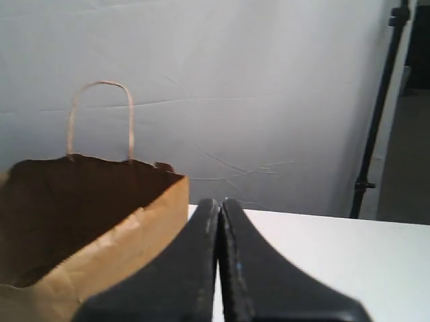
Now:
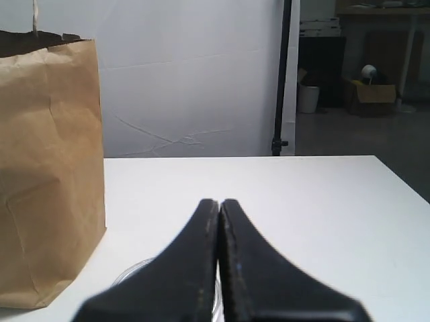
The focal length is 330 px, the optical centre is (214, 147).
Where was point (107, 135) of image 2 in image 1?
[184, 161]
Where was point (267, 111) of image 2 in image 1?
[353, 147]
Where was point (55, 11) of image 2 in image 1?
[139, 45]
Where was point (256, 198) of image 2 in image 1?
hidden
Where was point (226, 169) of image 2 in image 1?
[309, 240]
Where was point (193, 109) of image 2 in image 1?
[271, 142]
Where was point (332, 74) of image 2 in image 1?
[427, 52]
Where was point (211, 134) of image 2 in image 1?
[288, 167]
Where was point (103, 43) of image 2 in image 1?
[184, 76]
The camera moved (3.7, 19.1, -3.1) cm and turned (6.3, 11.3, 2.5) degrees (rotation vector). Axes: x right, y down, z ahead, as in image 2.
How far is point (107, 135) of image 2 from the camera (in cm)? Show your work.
Same point in image 1: (184, 161)
Lens distortion: small
Corrected for the turn = (184, 161) rotated by (-6.3, -11.3, -2.5) degrees = (117, 202)
Disparity in y = 202 - 135 = 67 px
Pixels from centre = 202 - 147 = 55 px
Depth = (focal length × move down - pixels from centre × move ahead) / disparity = (330 × 19.1 - 55 × (-3.1)) / 67 = (6303 - (-170.5)) / 67 = 6473.5 / 67 = 96.6 cm
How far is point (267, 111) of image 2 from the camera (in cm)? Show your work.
Same point in image 1: (353, 147)
Lens distortion: small
Corrected for the turn = (353, 147) rotated by (-6.3, -11.3, -2.5) degrees = (282, 178)
Disparity in y = 178 - 111 = 67 px
Pixels from centre = 178 - 147 = 31 px
Depth = (focal length × move down - pixels from centre × move ahead) / disparity = (330 × 19.1 - 31 × (-3.1)) / 67 = (6303 - (-96.1)) / 67 = 6399.1 / 67 = 95.5 cm
